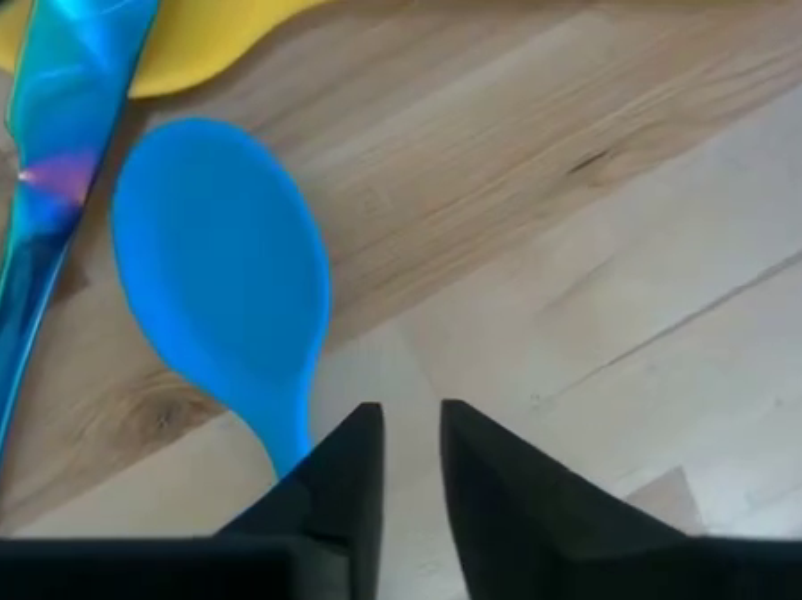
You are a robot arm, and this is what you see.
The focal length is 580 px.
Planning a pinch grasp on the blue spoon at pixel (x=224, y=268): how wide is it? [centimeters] 4.3 centimeters
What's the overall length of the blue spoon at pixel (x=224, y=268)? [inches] 2.8 inches
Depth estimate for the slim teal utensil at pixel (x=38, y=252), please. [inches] 4.8 inches
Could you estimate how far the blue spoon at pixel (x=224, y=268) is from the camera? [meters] 0.123 meters
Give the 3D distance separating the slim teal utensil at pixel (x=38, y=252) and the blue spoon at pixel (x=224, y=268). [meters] 0.039 meters
